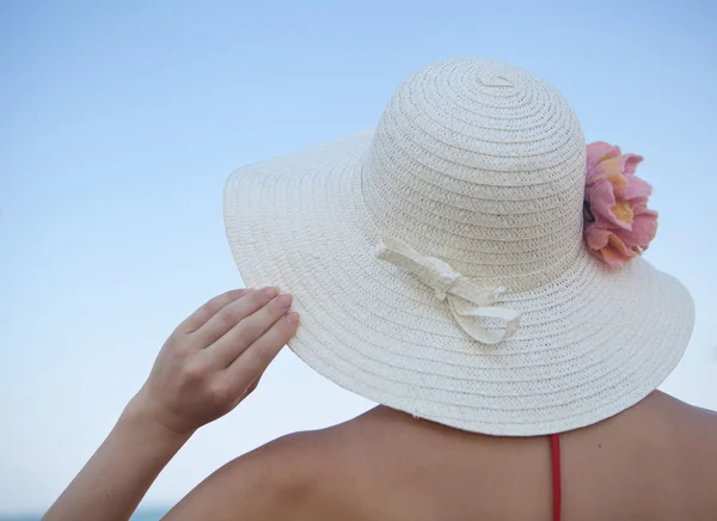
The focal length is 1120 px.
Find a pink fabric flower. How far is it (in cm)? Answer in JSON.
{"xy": [617, 206], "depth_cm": 100.3}
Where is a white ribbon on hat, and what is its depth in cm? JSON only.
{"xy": [453, 292], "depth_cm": 91.8}
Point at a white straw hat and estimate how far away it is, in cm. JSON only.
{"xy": [458, 259], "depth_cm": 93.6}
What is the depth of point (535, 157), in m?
0.917
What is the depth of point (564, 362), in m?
0.931
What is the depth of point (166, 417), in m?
0.867
